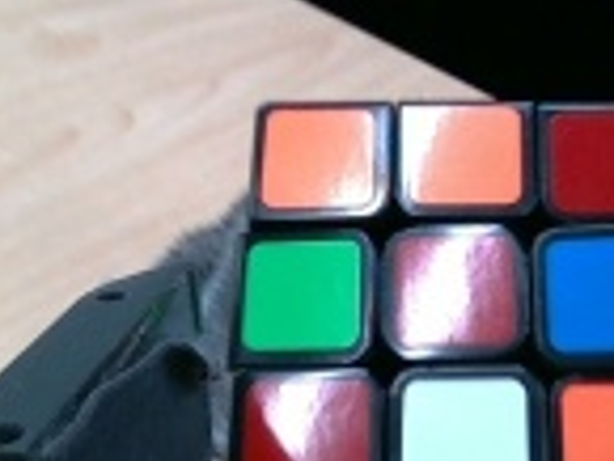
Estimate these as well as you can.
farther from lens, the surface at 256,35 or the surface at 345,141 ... The surface at 256,35.
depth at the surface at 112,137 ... 41.9 cm.
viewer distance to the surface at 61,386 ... 8.0 cm.
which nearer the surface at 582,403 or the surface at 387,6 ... The surface at 582,403.
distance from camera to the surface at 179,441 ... 9.6 cm.
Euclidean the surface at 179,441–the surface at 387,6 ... 129.4 cm.
